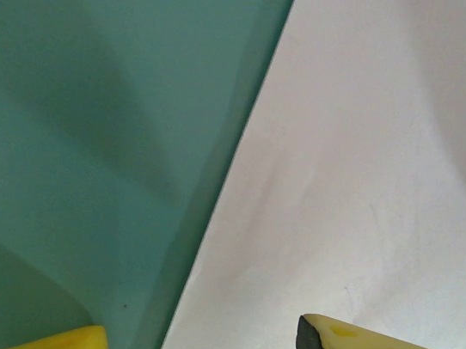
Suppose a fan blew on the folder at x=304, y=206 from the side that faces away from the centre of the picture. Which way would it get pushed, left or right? left
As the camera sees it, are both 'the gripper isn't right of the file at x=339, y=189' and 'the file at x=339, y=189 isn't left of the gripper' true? yes
